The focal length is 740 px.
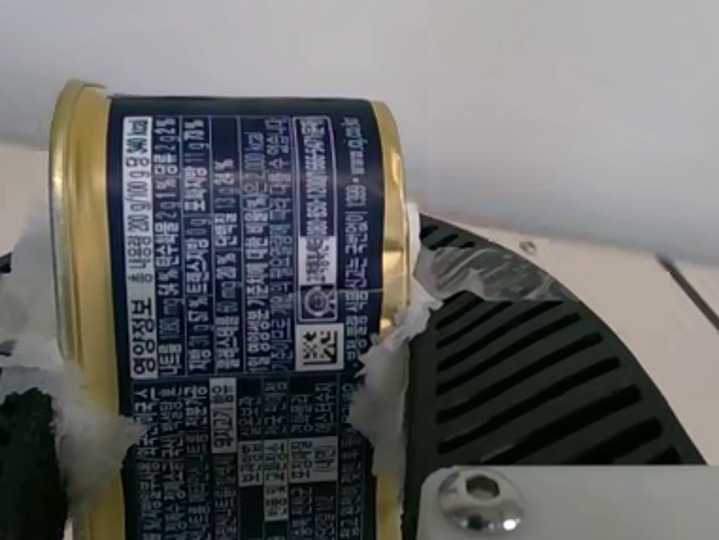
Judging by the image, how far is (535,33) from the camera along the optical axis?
20.45 inches

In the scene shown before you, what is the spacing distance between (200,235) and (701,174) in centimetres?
64.2

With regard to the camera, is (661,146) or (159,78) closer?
(159,78)

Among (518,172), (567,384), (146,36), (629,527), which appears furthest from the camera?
(518,172)

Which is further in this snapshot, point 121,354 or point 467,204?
point 467,204

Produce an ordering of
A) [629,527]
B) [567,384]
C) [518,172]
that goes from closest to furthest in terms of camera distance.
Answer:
[629,527] < [567,384] < [518,172]

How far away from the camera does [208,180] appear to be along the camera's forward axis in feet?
0.317

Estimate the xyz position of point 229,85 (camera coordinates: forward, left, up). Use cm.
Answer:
(47.2, 8.6, 12.1)

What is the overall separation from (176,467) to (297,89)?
0.416 metres

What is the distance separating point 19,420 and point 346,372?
0.141 feet

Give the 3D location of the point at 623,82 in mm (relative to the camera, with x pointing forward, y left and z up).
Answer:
(565, -200, 143)

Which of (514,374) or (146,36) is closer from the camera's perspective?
(514,374)

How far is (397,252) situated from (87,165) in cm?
4.3

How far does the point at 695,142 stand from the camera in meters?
0.624

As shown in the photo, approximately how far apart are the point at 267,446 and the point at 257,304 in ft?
0.068

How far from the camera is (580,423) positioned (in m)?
0.087

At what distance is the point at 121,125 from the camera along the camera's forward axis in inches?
3.74

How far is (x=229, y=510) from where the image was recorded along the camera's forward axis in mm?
106

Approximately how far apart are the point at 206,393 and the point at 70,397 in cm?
1.8

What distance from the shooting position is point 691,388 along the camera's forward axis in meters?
0.533

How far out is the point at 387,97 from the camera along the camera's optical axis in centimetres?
51.8

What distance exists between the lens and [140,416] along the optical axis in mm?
100

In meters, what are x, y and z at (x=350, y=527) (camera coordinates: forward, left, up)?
(0.111, 0.002, -0.038)
